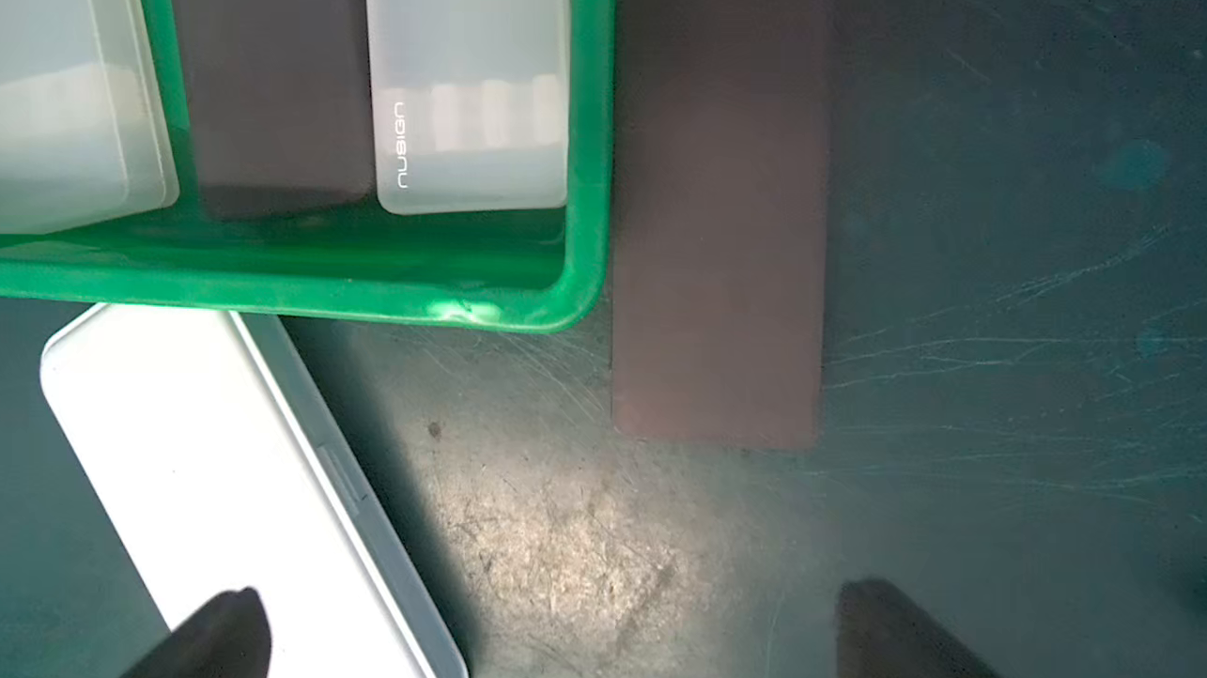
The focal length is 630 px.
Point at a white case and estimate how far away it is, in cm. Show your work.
Position in the image: (179, 392)
Endpoints: (152, 596), (364, 481)
Apparent size = √((364 − 152)² + (596 − 481)²) = 241 px
True size ≈ 9.4 cm
Distance = focal length × true size / apparent size = 630 × 9.4 / 241 = 24.6 cm
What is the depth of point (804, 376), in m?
0.200
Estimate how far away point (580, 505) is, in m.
0.243
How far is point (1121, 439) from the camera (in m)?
0.209
